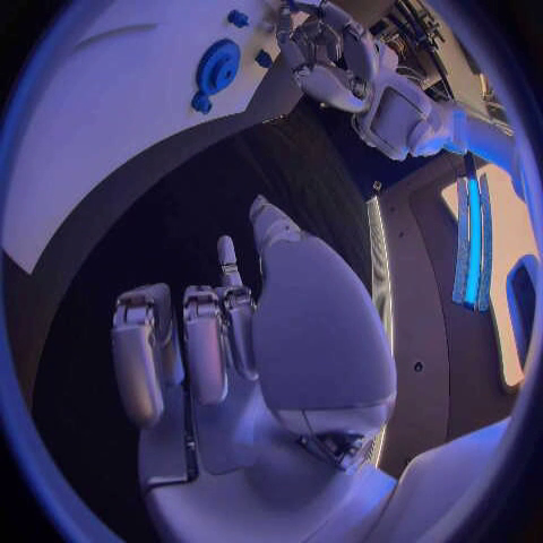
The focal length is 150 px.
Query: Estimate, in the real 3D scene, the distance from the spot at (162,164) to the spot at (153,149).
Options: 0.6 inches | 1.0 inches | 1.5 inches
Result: 1.5 inches
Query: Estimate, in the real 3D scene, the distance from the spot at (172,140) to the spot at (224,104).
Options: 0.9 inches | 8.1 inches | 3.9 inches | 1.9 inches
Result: 3.9 inches
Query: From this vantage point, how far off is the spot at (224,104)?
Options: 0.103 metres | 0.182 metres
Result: 0.182 metres
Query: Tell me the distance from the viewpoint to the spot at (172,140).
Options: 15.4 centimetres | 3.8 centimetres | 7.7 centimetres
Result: 15.4 centimetres
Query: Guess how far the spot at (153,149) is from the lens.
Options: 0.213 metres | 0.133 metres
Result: 0.133 metres
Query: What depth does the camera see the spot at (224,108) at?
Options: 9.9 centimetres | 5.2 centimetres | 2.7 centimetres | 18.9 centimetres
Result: 18.9 centimetres
